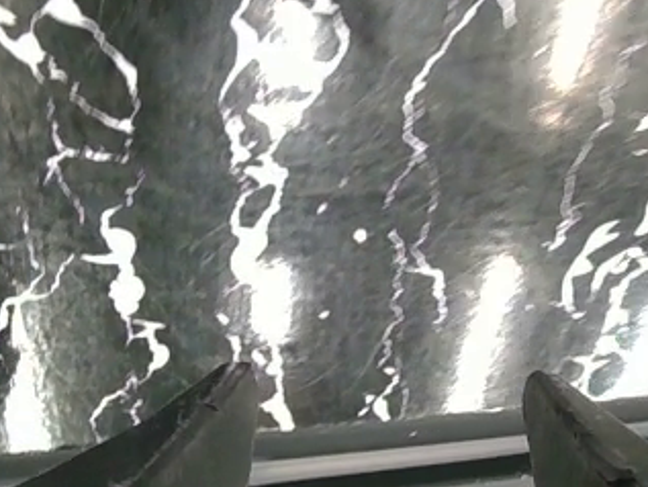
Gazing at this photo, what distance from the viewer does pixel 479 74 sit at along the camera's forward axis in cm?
19.9

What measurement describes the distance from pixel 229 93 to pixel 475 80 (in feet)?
0.20

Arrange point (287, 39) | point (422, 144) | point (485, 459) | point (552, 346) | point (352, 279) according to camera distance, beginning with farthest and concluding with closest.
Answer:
point (485, 459)
point (552, 346)
point (352, 279)
point (422, 144)
point (287, 39)

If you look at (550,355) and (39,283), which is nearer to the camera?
(39,283)

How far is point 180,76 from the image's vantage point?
7.30 inches

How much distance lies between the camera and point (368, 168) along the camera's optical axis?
0.689 feet

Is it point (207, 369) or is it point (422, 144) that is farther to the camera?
point (207, 369)

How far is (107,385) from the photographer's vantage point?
0.24 metres

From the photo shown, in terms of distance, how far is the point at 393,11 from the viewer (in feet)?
0.61

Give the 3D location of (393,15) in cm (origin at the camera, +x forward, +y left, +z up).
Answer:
(18.5, -1.6, 5.2)

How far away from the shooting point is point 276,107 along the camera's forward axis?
0.19 metres

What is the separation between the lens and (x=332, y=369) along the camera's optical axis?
25.5 cm

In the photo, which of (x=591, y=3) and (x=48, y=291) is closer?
(x=591, y=3)

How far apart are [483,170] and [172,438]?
13.6 centimetres

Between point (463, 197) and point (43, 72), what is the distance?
0.360ft

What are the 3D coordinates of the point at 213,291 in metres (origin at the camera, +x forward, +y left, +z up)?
(0.226, 0.030, -0.014)

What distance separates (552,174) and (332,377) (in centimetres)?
9.5

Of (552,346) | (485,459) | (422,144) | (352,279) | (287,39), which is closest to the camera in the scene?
(287,39)

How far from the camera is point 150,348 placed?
0.23 metres

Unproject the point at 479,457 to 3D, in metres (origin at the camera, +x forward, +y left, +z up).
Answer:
(0.314, -0.063, -0.086)

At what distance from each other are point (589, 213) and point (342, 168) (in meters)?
0.08

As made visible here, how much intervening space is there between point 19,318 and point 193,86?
0.08 m

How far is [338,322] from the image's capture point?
243mm
